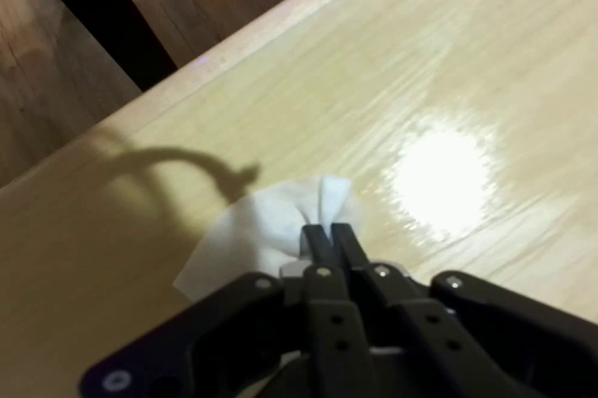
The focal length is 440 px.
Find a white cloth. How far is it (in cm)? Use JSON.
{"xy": [242, 237], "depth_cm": 18.0}
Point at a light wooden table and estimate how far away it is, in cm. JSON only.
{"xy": [522, 71], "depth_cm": 17.7}
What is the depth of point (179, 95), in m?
0.211
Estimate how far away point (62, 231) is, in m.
0.207
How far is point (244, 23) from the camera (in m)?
1.144
